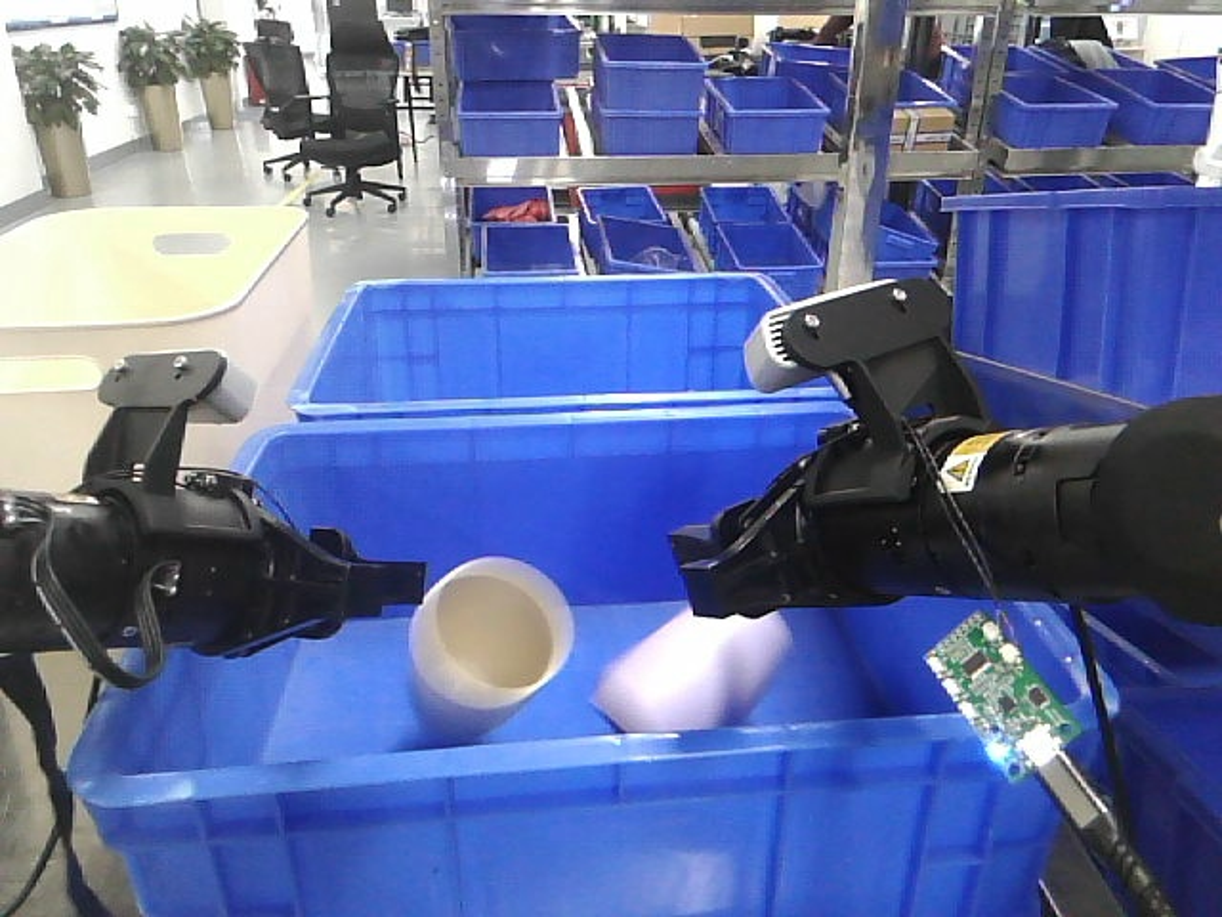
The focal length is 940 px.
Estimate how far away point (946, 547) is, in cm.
31.3
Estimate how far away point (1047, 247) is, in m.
0.821
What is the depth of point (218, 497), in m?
0.387
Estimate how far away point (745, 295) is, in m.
0.980
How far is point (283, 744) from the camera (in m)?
0.584
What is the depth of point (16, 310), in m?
0.831
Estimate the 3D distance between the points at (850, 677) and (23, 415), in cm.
60.3
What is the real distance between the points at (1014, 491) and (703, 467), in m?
0.387
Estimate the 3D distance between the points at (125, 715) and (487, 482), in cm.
30.8
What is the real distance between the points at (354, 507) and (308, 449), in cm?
5.2
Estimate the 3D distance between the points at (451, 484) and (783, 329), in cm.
37.7
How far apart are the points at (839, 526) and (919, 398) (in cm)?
5.6
